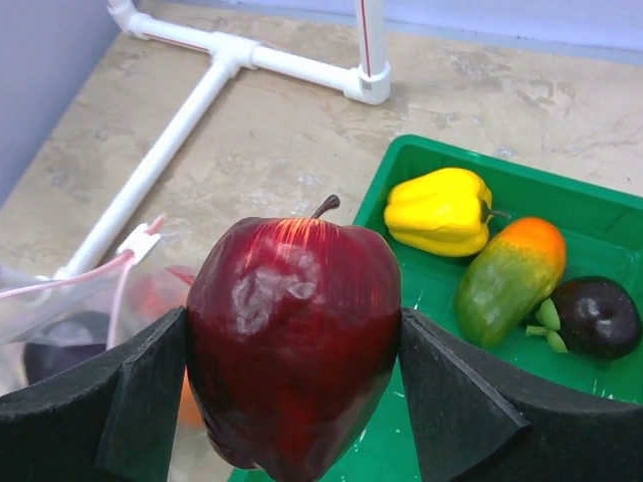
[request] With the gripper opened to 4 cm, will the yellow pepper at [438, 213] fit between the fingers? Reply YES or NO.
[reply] NO.
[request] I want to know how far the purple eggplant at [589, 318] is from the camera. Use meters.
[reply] About 0.315 m.
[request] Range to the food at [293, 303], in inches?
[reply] About 4.7 in.
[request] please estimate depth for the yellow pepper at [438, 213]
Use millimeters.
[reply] About 361 mm.
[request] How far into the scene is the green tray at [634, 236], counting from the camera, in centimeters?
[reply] About 36.7 cm.
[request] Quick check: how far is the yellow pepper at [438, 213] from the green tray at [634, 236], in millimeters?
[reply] About 171 mm.
